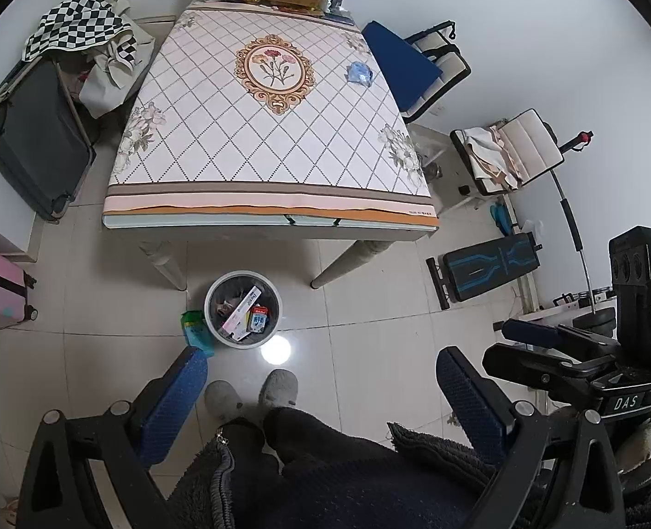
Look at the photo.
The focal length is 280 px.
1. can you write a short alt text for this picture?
a top-down view of a room with a cloth-covered table, chairs, and a robot's grippers reaching in from the bottom.
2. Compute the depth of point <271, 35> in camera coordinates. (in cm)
63.5 centimetres
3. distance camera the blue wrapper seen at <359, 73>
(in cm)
67.0 centimetres
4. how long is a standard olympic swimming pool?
an olympic swimming pool is 50 metres long.
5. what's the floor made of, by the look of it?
pale, glossy tiles
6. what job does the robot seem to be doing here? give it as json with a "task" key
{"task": "tidying up litter around the table"}
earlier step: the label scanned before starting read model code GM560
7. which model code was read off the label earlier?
the model code read earlier was GM560.
